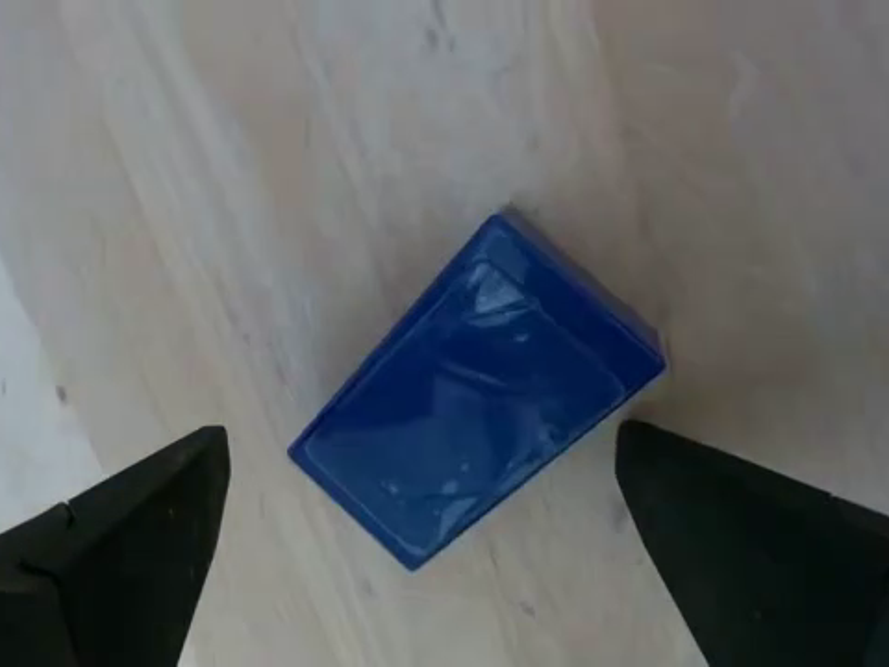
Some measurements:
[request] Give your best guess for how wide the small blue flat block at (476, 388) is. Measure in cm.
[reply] 3.1
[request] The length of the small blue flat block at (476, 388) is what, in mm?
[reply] 55
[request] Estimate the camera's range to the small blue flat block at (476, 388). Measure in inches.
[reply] 3.5
